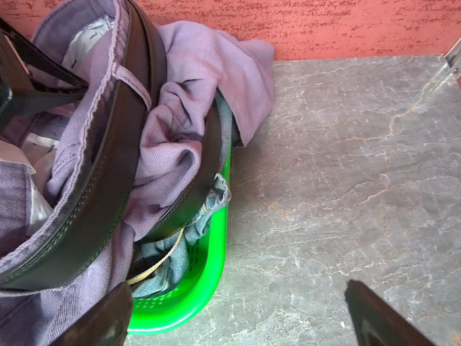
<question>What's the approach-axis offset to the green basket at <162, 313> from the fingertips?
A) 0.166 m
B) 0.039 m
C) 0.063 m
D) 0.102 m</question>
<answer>C</answer>
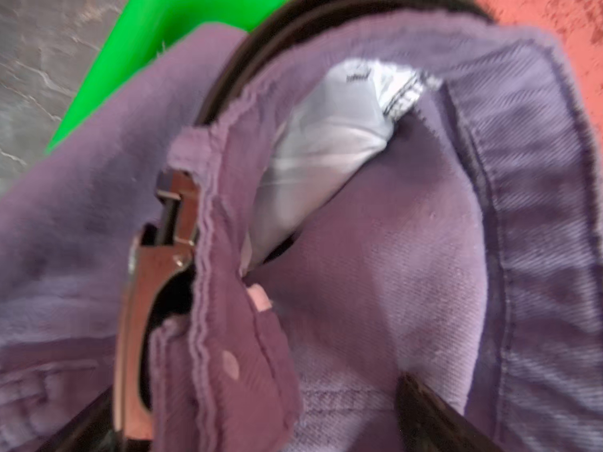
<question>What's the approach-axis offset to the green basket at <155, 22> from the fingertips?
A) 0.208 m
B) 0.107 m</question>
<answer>B</answer>
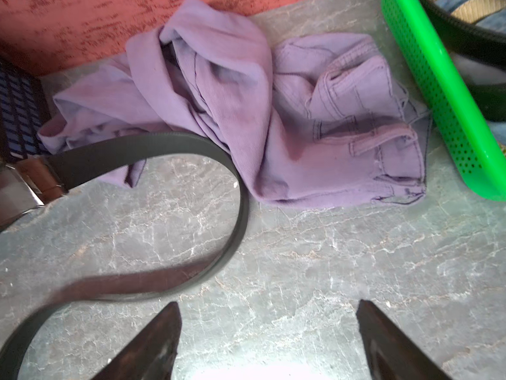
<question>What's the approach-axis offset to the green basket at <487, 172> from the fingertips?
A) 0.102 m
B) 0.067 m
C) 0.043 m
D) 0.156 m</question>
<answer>A</answer>
